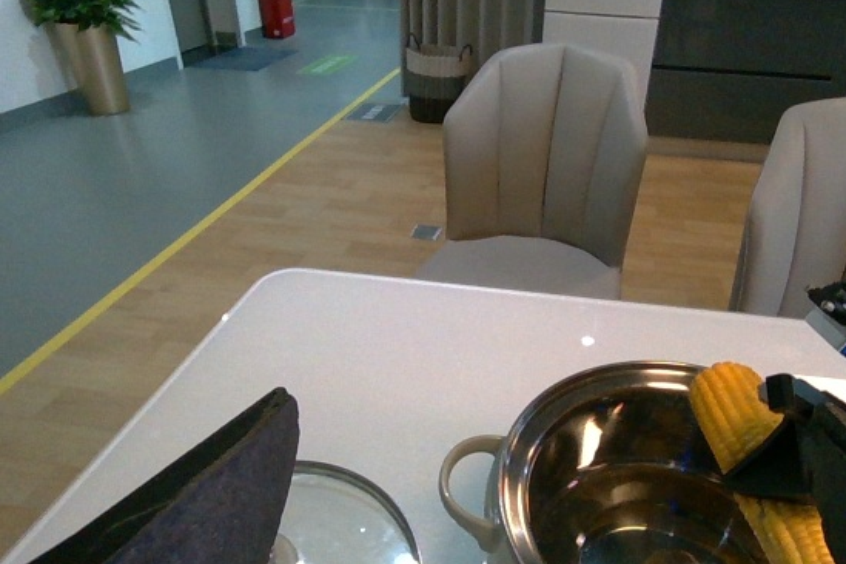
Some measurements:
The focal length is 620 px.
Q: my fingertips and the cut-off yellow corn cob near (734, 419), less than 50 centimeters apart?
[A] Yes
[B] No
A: [A]
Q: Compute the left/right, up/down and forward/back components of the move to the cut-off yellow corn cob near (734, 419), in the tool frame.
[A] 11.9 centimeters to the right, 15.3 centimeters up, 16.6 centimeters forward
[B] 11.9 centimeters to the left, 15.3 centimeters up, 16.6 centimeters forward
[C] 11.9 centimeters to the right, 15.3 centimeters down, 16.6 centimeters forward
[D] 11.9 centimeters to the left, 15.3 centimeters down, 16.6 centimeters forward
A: [C]
